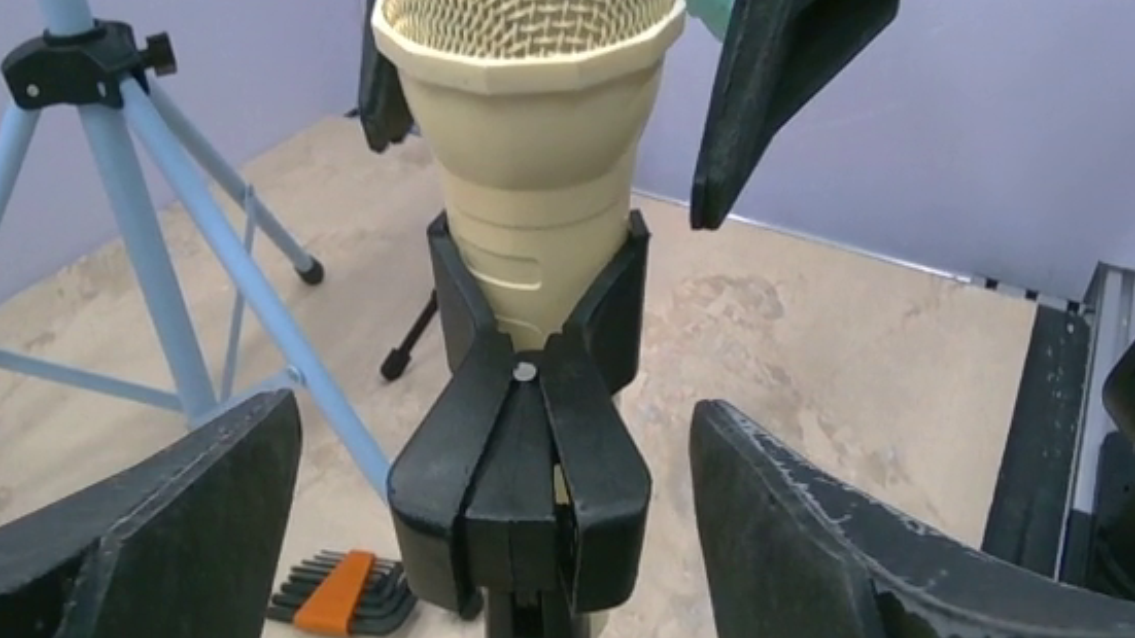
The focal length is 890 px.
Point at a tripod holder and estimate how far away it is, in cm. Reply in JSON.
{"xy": [522, 482], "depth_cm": 13.5}
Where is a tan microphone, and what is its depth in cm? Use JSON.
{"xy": [528, 9], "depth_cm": 12.5}
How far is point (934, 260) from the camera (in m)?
0.76
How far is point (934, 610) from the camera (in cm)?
6.5
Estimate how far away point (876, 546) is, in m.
0.08
